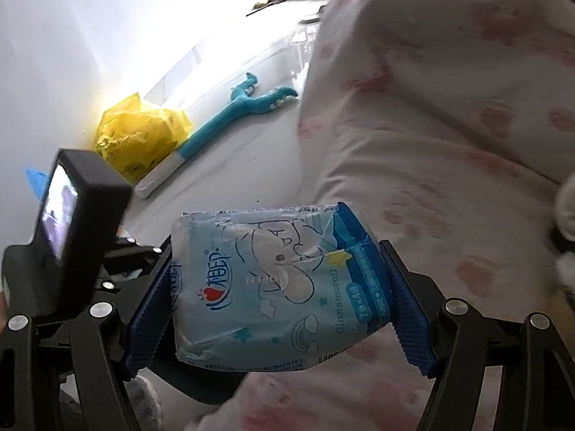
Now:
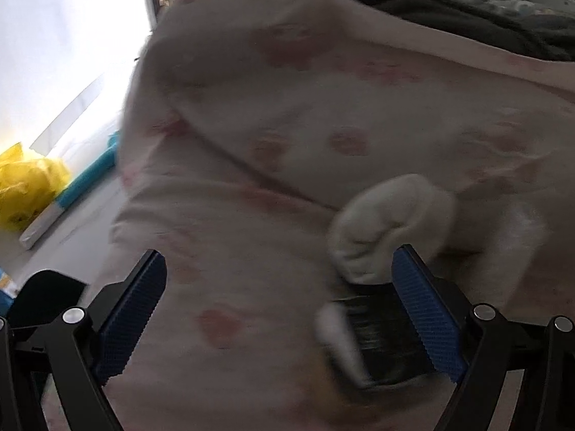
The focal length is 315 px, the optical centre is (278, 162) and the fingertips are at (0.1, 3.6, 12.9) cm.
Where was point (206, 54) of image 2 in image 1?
[427, 17]
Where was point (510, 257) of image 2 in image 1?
out of view
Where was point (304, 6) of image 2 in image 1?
out of view
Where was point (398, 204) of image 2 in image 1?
out of view
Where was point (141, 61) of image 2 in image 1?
[345, 16]
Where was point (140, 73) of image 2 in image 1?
[352, 26]
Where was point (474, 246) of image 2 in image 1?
out of view
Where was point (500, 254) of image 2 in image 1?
out of view
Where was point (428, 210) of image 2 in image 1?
out of view
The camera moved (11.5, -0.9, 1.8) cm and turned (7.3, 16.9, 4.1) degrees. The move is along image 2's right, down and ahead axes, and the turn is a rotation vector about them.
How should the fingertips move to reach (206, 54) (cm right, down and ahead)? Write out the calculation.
In image 1: (427, 17)
Lens distortion: too large to triangulate
Estimated depth ~ 26.8 cm
Right of the camera ~ -6.5 cm
Down from the camera ~ -9.8 cm
From the fingertips = (right, down, depth) - fingertips = (-6.5, -9.8, 26.8) - (0.1, 3.6, 12.9) = (-6.6, -13.4, 13.9) cm
Between the fingers? no
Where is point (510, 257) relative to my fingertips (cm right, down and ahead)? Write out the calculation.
In image 1: out of view, so can't triangulate
Estimated depth ~ 13.7 cm
Right of the camera ~ 13.3 cm
Down from the camera ~ 5.4 cm
From the fingertips = (right, down, depth) - fingertips = (13.3, 5.4, 13.7) - (0.1, 3.6, 12.9) = (13.2, 1.8, 0.8) cm
Between the fingers? no
